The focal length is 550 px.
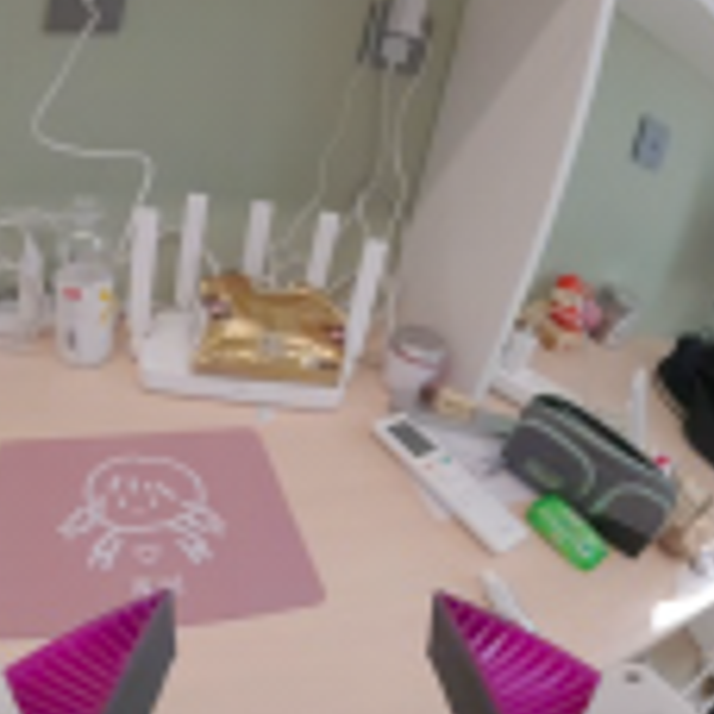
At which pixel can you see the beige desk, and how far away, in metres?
[353,641], 0.367 metres

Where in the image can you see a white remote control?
(460, 479)

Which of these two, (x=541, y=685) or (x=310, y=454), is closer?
(x=541, y=685)

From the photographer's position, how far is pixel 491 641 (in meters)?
0.121

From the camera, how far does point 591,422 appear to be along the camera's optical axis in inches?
21.76

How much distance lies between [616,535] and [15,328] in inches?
28.04

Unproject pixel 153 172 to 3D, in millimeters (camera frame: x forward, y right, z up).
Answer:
(602, -238, 227)

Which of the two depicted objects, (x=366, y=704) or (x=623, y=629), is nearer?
(x=366, y=704)

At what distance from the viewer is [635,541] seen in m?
0.501

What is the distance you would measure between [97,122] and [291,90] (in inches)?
9.26

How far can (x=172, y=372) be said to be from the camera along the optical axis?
1.780 ft

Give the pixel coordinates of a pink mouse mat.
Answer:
(159,522)

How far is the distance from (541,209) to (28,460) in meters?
0.557

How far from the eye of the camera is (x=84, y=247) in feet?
1.632

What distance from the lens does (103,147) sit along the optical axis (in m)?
0.562

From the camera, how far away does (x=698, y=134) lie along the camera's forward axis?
903 millimetres

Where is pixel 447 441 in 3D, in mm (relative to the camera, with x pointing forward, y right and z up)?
(602, 102, -92)

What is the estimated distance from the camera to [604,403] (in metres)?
0.807

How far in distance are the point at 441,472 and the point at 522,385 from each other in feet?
0.832

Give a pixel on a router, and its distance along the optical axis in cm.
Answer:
(247, 391), 56.6 cm

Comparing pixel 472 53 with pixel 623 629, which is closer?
pixel 623 629
